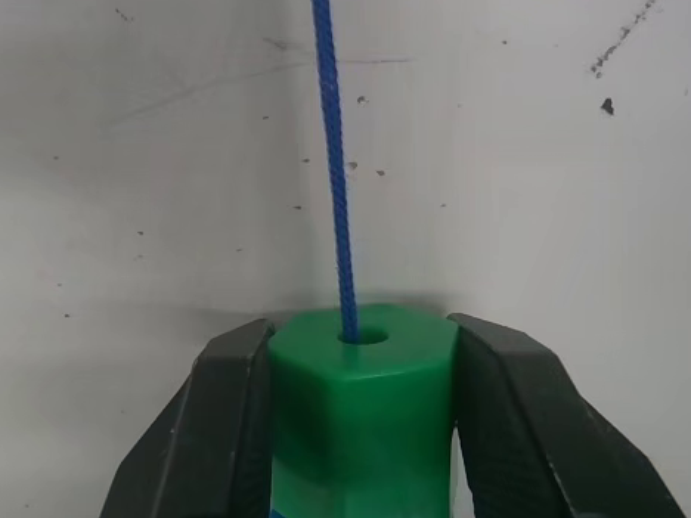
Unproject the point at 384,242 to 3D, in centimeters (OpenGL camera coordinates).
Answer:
(0.7, 0.3, -10.4)

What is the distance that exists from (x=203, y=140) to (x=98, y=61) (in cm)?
2.1

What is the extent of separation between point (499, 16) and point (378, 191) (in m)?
0.034

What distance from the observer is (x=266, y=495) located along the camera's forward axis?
78mm

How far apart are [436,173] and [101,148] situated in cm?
5.7

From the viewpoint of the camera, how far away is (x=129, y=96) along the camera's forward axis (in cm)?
9.5

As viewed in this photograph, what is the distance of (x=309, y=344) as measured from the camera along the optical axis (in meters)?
0.088

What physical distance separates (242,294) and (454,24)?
0.058m

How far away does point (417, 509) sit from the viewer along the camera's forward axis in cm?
8.6

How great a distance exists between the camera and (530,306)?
0.360 feet

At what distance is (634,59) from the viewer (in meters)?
0.103

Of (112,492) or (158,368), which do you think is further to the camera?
(158,368)

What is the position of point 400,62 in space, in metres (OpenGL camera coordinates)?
(0.009, 0.032, -0.097)

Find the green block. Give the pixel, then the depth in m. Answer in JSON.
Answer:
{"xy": [362, 425], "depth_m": 0.080}

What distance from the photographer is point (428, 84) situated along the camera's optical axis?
0.325ft

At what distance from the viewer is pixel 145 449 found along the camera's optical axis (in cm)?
6.5

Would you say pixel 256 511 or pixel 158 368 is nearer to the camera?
pixel 256 511
